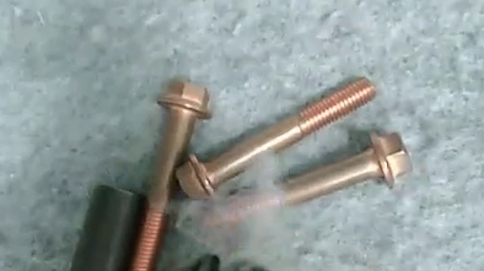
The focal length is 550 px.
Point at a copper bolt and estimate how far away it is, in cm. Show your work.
Location: (202, 178)
Edges: (180, 186), (363, 79)
Apparent size = √((363 - 180)² + (186 - 79)²) = 212 px
Actual size ≈ 7.5 cm
Distance = focal length × actual size / apparent size = 550 × 7.5 / 212 = 19.5 cm
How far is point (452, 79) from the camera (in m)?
0.197
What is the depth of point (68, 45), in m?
0.227
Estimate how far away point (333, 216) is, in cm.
19.0
